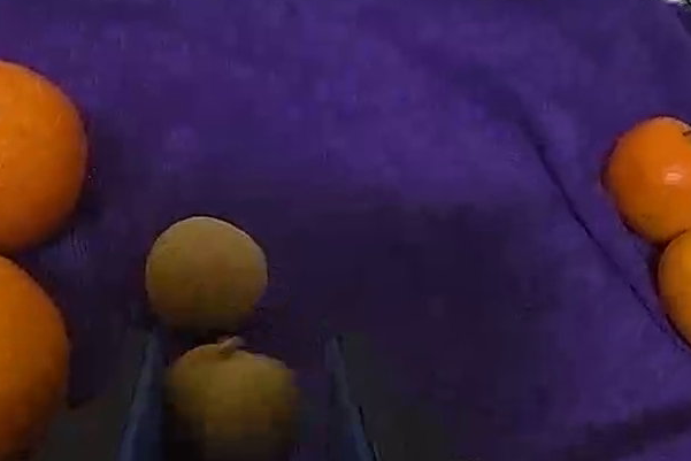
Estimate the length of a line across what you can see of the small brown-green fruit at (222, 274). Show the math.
Actual size ≈ 2.5 cm
Edge pixels: (145, 274), (267, 274)
Size in pixels = 267 - 145 = 122 px
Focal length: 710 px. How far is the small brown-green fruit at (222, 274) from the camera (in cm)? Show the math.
Depth = focal length * actual size / size in pixels = 710 * 2.5 / 122 = 14.5 cm
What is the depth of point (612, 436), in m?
0.164
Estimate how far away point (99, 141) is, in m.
0.176
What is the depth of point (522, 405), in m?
0.164
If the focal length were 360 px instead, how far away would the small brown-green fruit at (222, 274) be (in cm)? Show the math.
Depth = focal length * actual size / size in pixels = 360 * 2.5 / 122 = 7.4 cm
